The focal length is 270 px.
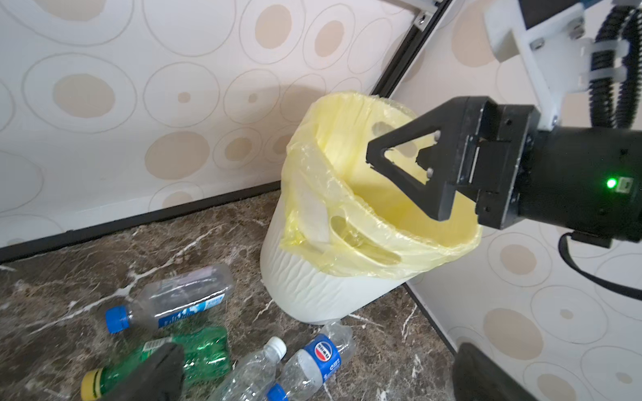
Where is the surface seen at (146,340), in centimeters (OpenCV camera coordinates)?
(-24.5, 18.4, 37.6)

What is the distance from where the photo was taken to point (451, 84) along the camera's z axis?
553 mm

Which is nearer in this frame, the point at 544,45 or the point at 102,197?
the point at 544,45

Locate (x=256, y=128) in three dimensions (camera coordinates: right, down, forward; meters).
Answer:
(-0.124, -0.128, 0.526)

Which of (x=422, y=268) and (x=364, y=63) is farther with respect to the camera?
(x=364, y=63)

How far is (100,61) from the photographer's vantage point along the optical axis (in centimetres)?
30.2

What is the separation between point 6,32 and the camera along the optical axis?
9.62 inches

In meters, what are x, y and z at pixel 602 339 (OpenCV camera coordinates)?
(0.480, 0.222, 0.467)

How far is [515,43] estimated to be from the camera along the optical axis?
17.3 centimetres

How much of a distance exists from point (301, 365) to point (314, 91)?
449mm

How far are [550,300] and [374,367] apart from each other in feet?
1.141

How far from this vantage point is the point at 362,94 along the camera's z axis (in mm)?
426

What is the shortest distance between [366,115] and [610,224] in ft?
1.144

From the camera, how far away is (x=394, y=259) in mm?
296

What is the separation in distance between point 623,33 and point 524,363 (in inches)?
24.89

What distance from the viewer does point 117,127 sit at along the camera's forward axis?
369 mm

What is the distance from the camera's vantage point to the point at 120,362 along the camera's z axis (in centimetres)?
35.1

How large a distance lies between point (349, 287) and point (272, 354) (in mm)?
166

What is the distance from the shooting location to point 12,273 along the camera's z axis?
14.07 inches

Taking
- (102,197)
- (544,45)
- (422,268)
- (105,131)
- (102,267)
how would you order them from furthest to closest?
(102,197) > (102,267) > (105,131) > (422,268) > (544,45)

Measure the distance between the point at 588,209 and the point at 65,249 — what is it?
1.918ft

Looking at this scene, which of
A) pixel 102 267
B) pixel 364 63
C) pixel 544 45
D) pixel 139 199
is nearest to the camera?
pixel 544 45

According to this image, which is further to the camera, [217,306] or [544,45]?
[217,306]
